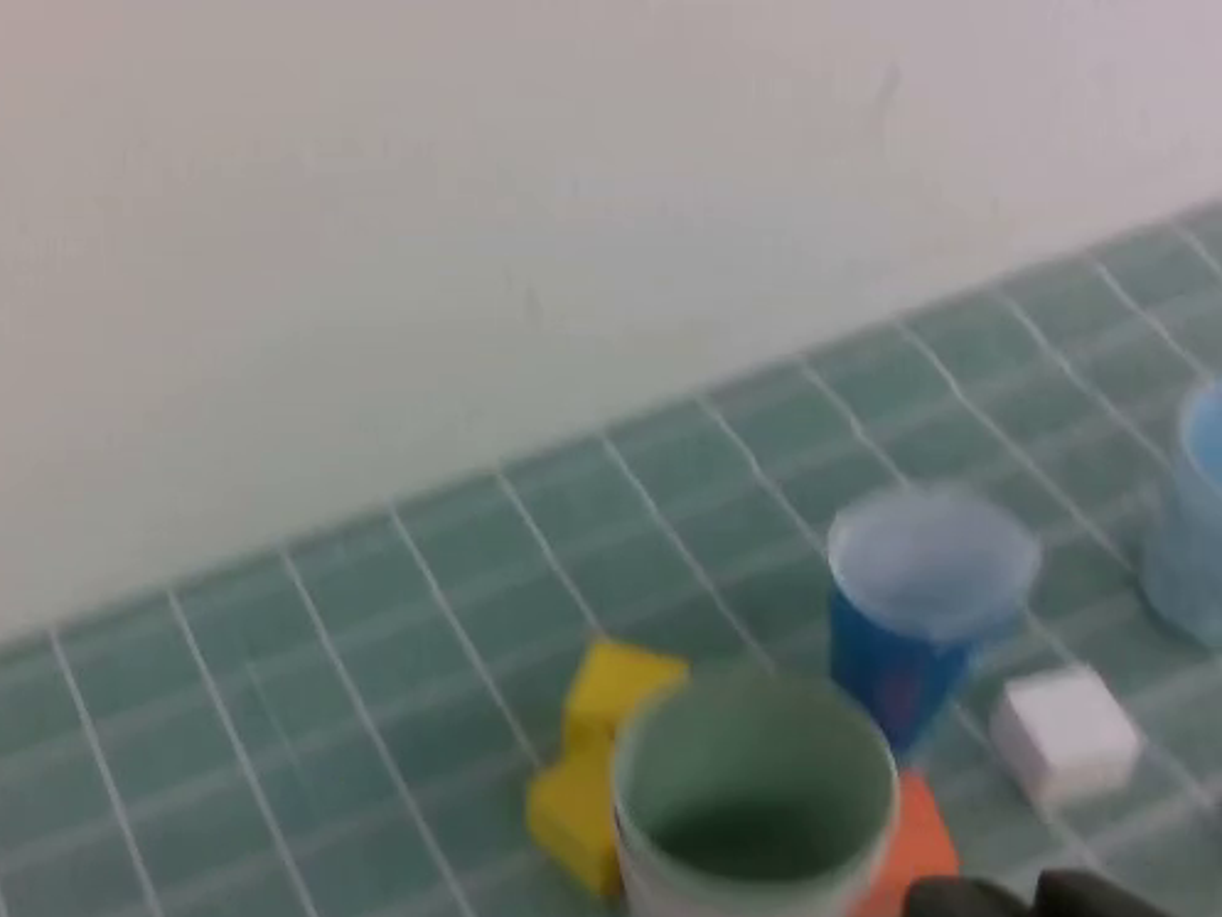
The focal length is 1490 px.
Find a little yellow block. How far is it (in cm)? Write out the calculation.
Location: (571, 792)
Edge pixels: (565, 759), (576, 879)
Size in the image = sqrt((576 - 565)**2 + (879 - 759)**2) = 121 px
Real size ~ 4.2 cm
Distance = focal length * real size / size in the image = 1490 * 4.2 / 121 = 51.7 cm
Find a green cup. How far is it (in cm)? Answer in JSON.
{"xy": [751, 775], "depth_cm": 47.3}
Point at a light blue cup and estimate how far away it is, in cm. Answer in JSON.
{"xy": [1183, 554], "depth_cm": 56.3}
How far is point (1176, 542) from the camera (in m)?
0.56
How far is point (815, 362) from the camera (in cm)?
69.6
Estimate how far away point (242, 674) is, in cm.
60.2
